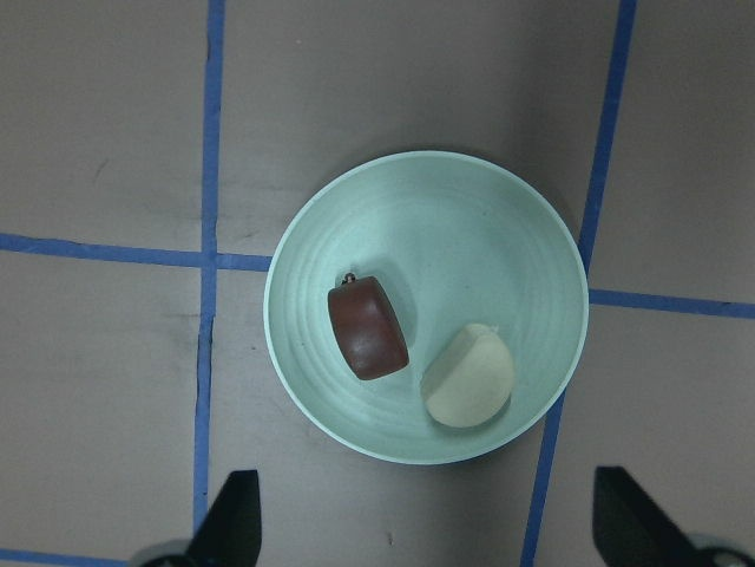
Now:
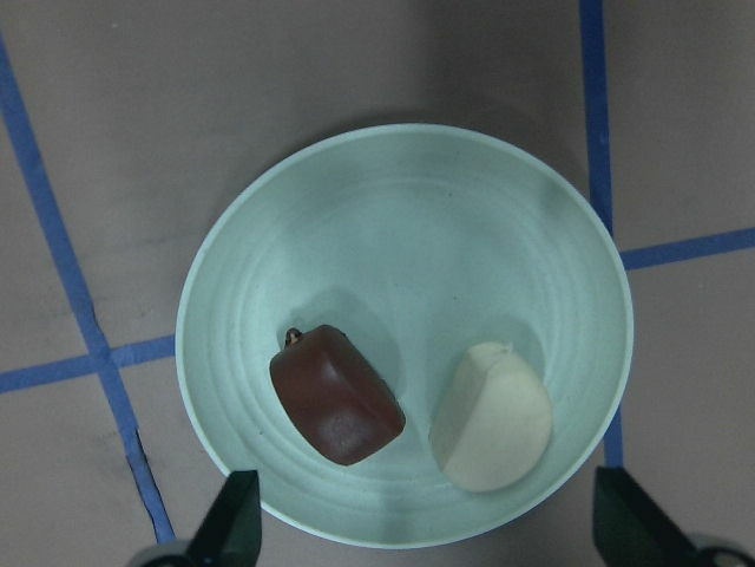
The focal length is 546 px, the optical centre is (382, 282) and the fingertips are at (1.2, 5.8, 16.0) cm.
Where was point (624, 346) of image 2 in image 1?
[574, 353]
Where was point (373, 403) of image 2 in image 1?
[394, 337]
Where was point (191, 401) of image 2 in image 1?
[268, 302]
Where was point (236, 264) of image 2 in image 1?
[326, 218]
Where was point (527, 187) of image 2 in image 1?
[538, 223]
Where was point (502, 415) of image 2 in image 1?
[479, 370]
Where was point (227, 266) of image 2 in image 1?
[321, 216]
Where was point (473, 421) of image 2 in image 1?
[458, 368]
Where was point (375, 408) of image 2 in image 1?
[395, 340]
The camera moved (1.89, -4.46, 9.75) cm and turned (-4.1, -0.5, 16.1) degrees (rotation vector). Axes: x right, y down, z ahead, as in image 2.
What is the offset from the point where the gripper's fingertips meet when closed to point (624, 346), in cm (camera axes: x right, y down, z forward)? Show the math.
Match in image 1: (574, 353)
Lens distortion: small
Corrected for the turn = (574, 353) rotated by (4.1, 0.5, -16.1) degrees = (585, 258)
Shift in y = 258 - 346 = -88 px
Pixels from centre = 258 - 282 = -24 px
Depth = (focal length * move down - pixels from centre * move ahead) / shift = (546 * (-4.46) - (-24) * 9.75) / (-88) = (-2435.16 - (-234)) / (-88) = -2201.16 / (-88) = 25.0 cm
Right of the camera = (x - centre x) * depth / focal length = (624 - 382) * 25.0 / 546 = 11.1 cm
Down from the camera = (y - centre y) * depth / focal length = (346 - 282) * 25.0 / 546 = 2.9 cm
From the fingertips = (right, down, depth) - fingertips = (11.1, 2.9, 25.0) - (1.2, 5.8, 16.0) = (9.9, -2.9, 9.0) cm
Would closing now pinch that exact spot? no
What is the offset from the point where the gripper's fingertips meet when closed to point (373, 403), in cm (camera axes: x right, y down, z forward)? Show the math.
Match in image 1: (394, 337)
Lens distortion: small
Corrected for the turn = (394, 337) rotated by (4.1, 0.5, -16.1) degrees = (408, 292)
Shift in y = 292 - 403 = -111 px
Pixels from centre = 292 - 282 = 10 px
Depth = (focal length * move down - pixels from centre * move ahead) / shift = (546 * (-4.46) - 10 * 9.75) / (-111) = (-2435.16 - 97.5) / (-111) = -2532.66 / (-111) = 22.8 cm
Right of the camera = (x - centre x) * depth / focal length = (373 - 382) * 22.8 / 546 = -0.4 cm
Down from the camera = (y - centre y) * depth / focal length = (403 - 282) * 22.8 / 546 = 5.1 cm
From the fingertips = (right, down, depth) - fingertips = (-0.4, 5.1, 22.8) - (1.2, 5.8, 16.0) = (-1.6, -0.7, 6.8) cm
Would closing now pinch that exact spot? no
